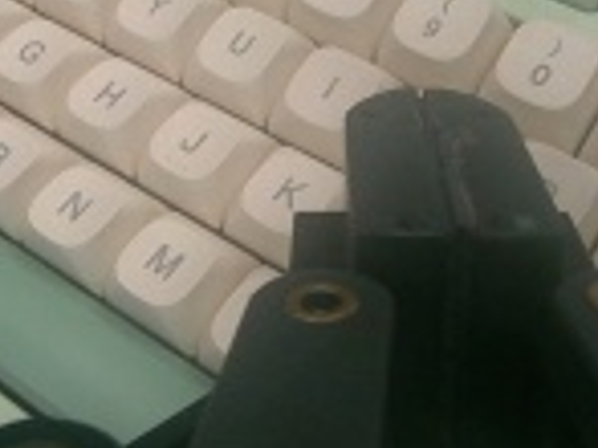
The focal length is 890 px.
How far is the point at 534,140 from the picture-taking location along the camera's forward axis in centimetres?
13.5

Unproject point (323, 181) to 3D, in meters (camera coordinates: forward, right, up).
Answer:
(0.135, 0.004, 0.007)

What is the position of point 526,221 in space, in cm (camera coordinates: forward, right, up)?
(7.7, 2.0, 0.0)

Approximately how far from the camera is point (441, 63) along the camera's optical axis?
0.453 feet

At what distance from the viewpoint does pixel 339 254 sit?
8.7cm

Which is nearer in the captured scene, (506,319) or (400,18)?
(506,319)

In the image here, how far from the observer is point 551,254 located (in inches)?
3.01

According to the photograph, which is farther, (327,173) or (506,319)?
(327,173)

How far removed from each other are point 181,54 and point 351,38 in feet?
0.098

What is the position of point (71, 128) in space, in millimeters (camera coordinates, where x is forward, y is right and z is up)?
(151, -38, 16)

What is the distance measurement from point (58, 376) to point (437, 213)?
75 mm

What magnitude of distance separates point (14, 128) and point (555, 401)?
0.107m

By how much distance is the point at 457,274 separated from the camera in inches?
3.05

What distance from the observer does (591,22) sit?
0.143 metres

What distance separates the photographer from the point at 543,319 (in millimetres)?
75

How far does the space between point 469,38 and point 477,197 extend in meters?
0.064

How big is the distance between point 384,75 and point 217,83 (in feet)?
0.093

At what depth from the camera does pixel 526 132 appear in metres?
0.135

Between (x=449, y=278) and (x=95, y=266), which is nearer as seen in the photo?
(x=449, y=278)

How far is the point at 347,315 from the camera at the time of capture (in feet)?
0.235

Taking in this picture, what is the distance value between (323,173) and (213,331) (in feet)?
0.096
